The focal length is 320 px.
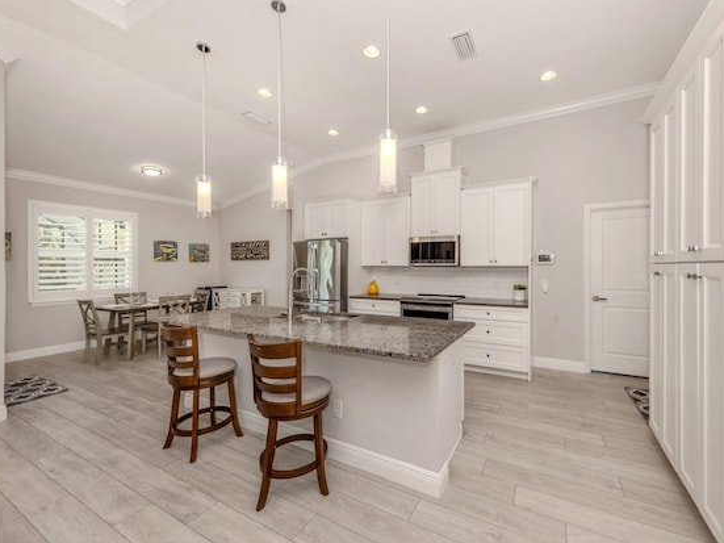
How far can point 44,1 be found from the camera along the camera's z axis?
8.72 feet

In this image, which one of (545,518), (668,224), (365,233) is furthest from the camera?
(365,233)

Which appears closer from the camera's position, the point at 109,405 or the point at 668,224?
the point at 668,224

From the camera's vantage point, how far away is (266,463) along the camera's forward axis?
1761mm

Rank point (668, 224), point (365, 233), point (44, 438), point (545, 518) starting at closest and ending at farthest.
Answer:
point (545, 518) → point (668, 224) → point (44, 438) → point (365, 233)

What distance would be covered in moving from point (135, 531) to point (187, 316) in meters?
1.68

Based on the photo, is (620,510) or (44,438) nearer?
(620,510)

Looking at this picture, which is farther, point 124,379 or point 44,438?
point 124,379

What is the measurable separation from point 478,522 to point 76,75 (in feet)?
17.6

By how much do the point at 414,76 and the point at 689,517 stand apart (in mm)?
3971

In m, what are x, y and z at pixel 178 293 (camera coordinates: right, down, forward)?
(-3.89, 0.49, 6.86)

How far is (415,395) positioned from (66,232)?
6362 mm

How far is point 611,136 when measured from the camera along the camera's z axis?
373 centimetres

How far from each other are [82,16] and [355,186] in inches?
143

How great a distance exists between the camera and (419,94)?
371 cm

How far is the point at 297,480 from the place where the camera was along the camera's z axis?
197cm

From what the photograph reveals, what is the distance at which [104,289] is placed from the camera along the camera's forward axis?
575 cm

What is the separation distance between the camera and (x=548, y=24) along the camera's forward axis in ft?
8.73

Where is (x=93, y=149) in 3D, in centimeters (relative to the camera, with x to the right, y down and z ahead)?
(-385, -175, 476)

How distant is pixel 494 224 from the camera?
13.1 ft

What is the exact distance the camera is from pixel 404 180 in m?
5.02

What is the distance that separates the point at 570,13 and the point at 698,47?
1359 mm

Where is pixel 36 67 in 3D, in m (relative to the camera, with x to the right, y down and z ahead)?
(-3.28, -2.05, 3.38)
